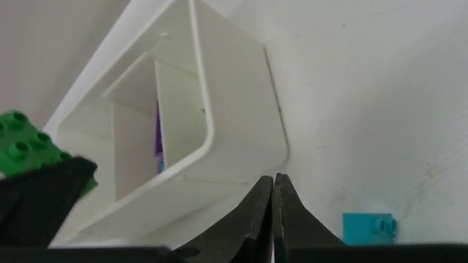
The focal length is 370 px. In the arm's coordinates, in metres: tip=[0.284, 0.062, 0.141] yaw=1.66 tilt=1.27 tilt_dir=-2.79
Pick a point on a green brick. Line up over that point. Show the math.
Green brick: at (22, 149)
Spot straight below the gripper: (401, 205)
Offset right in the picture ≈ -0.125 m
Offset up in the picture ≈ 0.026 m
Picture right, in the arm's axes = (cos(yaw), sin(yaw)) = (cos(1.66), sin(1.66)) = (-0.089, 0.996)
Picture up, in the arm's axes = (-sin(yaw), cos(yaw)) = (-0.996, -0.089)
Move = offset right × picture right + offset up × picture up = -0.125 × (-0.089, 0.996) + 0.026 × (-0.996, -0.089) = (-0.015, -0.127) m
New position = tip + move = (0.284, 0.062) + (-0.015, -0.127) = (0.269, -0.065) m
Length of the move = √((-0.015)² + (-0.127)²) = 0.128 m
Lined up already (within 0.02 m)? 0.128 ≥ 0.02, so no
